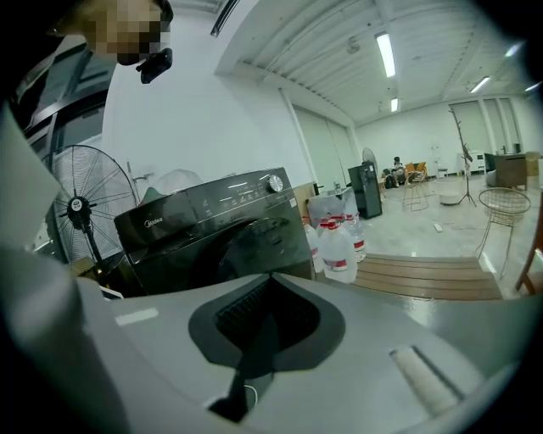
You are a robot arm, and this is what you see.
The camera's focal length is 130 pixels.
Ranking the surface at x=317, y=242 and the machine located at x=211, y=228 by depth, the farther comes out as the surface at x=317, y=242.
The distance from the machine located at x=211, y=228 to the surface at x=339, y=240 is 83.0 centimetres.
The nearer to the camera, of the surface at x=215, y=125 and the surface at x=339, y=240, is the surface at x=339, y=240.
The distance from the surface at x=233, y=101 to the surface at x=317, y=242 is 175.4 centimetres.
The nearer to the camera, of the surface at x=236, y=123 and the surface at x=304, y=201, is the surface at x=236, y=123.
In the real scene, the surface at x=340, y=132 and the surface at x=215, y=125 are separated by 418.7 centimetres, point to point.
